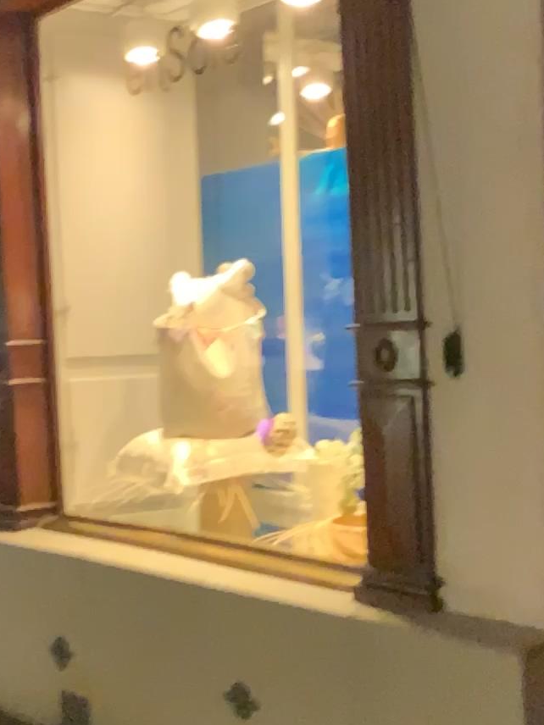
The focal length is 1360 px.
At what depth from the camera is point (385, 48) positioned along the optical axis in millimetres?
3575

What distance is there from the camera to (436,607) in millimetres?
3488

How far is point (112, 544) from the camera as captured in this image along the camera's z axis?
4.82m

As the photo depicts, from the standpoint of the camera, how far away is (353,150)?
361cm

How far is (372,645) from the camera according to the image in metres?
3.52

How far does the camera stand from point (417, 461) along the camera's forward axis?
365cm

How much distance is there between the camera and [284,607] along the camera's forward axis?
381 centimetres
